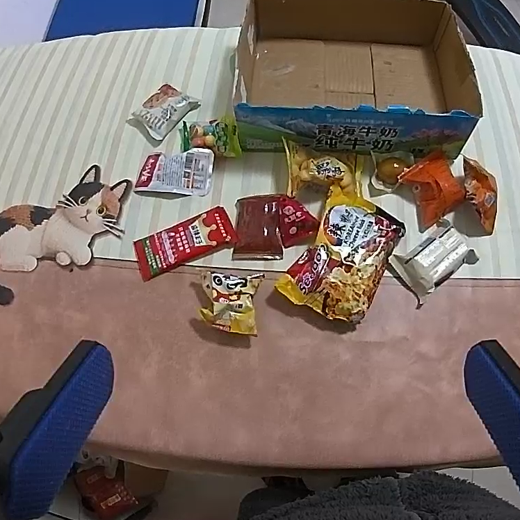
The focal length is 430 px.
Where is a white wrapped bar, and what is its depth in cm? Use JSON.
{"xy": [435, 258], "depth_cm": 50.8}
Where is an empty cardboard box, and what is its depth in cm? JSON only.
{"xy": [355, 72], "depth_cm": 66.2}
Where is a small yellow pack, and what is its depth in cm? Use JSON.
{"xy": [228, 302], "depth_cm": 48.3}
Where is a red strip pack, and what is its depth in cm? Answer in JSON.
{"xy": [183, 243], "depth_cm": 54.1}
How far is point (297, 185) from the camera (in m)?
0.558
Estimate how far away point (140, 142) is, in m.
0.622
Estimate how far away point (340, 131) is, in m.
0.547
